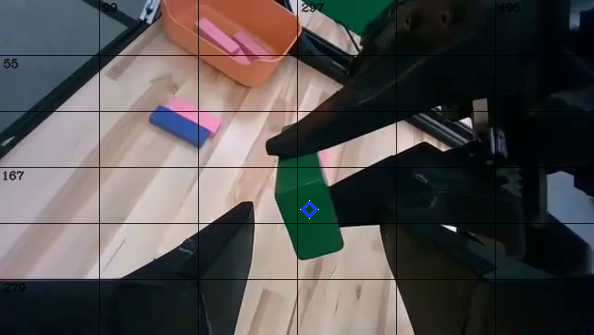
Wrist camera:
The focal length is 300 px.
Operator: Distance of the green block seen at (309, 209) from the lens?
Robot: 8.5 centimeters
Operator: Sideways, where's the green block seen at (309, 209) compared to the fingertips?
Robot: left 0.7 centimeters
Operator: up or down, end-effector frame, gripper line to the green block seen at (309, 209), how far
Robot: up 1.4 centimeters
